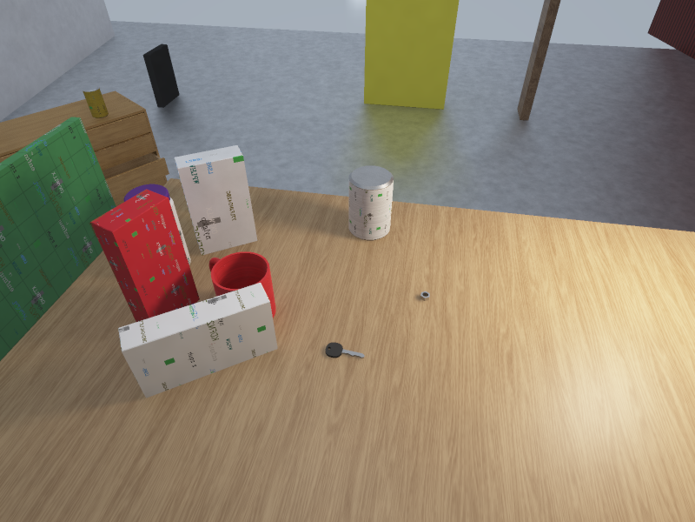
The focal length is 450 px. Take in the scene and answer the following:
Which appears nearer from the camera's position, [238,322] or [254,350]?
[238,322]

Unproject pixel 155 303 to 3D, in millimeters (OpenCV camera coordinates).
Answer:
(-257, 57, 610)

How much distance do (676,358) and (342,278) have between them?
471 millimetres

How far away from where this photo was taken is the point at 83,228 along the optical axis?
960 mm

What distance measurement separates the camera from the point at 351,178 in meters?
0.742

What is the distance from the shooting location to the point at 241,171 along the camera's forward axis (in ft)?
2.304

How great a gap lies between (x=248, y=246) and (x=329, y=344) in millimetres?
259

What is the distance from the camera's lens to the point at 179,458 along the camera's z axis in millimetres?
504

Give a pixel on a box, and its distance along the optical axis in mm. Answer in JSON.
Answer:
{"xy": [199, 339], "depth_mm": 542}

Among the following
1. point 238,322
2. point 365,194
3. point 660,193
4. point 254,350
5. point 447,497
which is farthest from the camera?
point 660,193

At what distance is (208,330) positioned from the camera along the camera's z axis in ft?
1.767

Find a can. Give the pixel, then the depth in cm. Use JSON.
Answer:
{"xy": [370, 202], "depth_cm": 73.8}

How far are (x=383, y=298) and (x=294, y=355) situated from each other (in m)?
0.163

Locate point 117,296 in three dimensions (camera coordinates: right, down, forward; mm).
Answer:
(-351, 54, 694)

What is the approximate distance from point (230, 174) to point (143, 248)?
0.194 m

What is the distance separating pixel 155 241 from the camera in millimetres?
573

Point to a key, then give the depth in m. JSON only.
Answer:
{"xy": [339, 350], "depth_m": 0.611}

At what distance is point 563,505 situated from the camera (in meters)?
0.466

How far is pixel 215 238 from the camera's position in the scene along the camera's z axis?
0.756m

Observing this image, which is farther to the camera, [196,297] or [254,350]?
[196,297]
